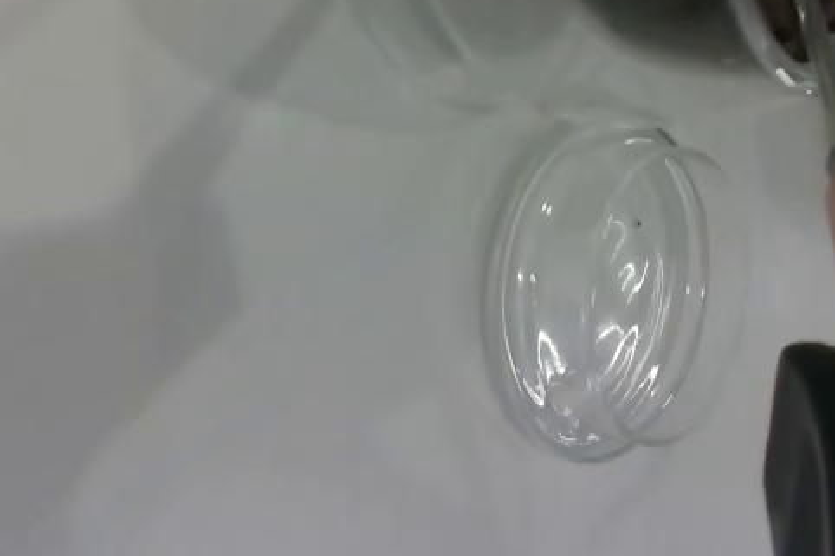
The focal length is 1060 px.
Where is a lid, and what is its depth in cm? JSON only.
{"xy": [615, 272], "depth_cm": 28.5}
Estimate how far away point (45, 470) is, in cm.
17.2
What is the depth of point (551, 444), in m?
0.269
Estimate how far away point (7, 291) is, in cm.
16.6
